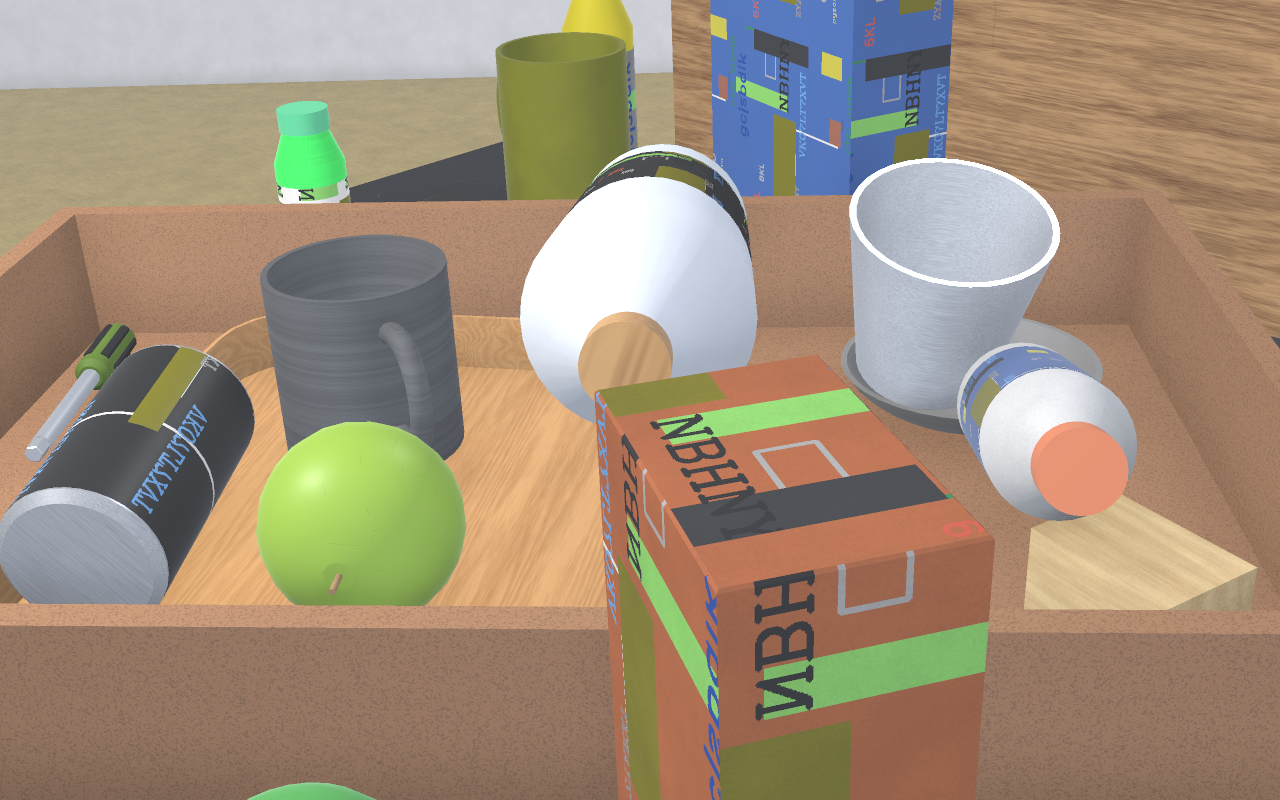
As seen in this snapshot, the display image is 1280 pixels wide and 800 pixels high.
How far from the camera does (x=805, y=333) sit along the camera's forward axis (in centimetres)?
81.9

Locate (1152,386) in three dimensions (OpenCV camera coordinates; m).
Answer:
(0.255, -0.007, 0.745)

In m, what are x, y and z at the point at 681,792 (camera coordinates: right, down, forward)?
(0.010, 0.093, 0.356)

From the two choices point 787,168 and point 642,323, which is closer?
point 642,323

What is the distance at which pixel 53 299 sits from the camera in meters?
0.800

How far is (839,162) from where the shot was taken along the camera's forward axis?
826mm

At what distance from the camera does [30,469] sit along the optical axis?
71.4cm

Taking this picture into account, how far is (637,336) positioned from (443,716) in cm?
13.5

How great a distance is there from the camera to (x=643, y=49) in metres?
3.773

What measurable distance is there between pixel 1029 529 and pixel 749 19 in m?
0.381

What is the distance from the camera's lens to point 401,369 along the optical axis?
2.077 feet

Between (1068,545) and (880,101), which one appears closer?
(1068,545)

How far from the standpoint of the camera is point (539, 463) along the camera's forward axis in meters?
0.693

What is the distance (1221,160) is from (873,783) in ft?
2.497

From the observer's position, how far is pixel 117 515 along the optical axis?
554mm

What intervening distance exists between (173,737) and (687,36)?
919mm

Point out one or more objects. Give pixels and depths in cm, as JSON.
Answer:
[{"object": "bottle", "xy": [642, 279], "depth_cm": 50.8}, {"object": "mug", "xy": [365, 338], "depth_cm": 65.1}]

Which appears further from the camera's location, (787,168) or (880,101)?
(787,168)
